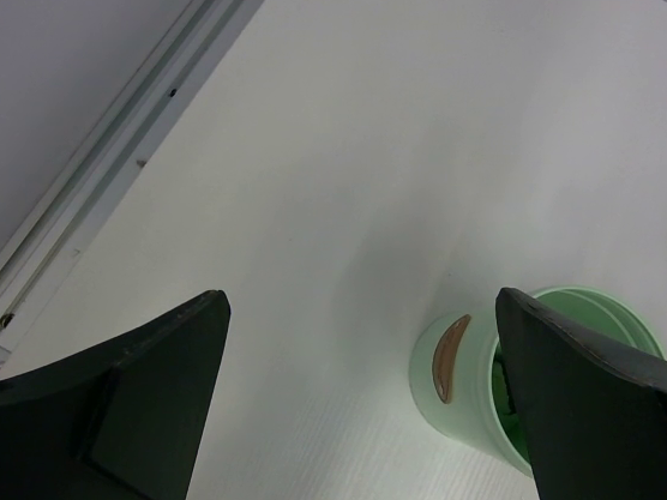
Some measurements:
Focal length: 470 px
Query: Check whether the white desk at (328, 133) lies at a greater depth than the pale green round container at (466, 392).
Result: yes
Query: Depth reading at pixel (659, 95), in millimeters? Just the number.
Result: 462
Query: If you stretched a string from the pale green round container at (466, 392) straight to the white desk at (328, 133), how long would it be, in millimeters? Just the number.
Result: 253
